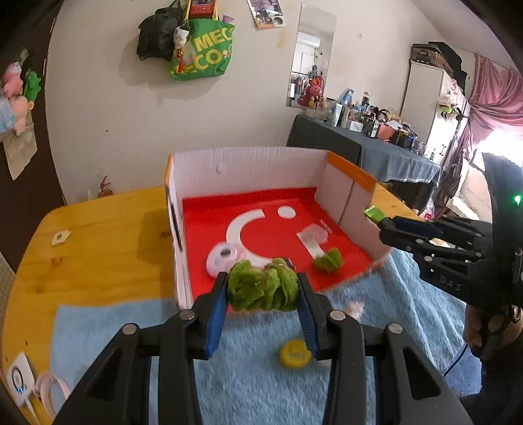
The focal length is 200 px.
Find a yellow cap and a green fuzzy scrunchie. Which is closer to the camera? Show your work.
Yellow cap: at (295, 353), depth: about 16.7 cm
Green fuzzy scrunchie: at (263, 289), depth: about 10.3 cm
Comparison: 10.3 < 16.7
Answer: green fuzzy scrunchie
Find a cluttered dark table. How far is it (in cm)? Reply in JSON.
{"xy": [392, 154], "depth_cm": 93.0}
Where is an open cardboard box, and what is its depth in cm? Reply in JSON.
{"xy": [248, 170], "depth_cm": 33.0}
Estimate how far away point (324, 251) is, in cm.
29.3
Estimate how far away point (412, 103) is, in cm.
125.1
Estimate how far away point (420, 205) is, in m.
1.381
